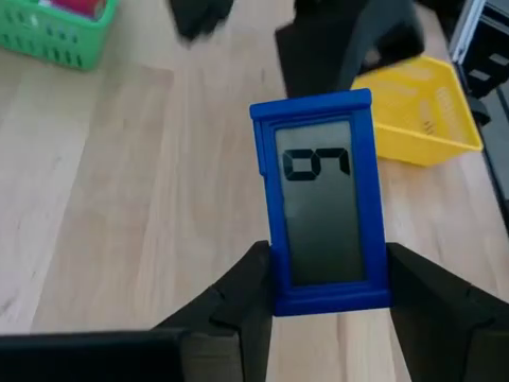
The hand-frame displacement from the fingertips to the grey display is 0.003 m left, 0.020 m up and 0.002 m back.
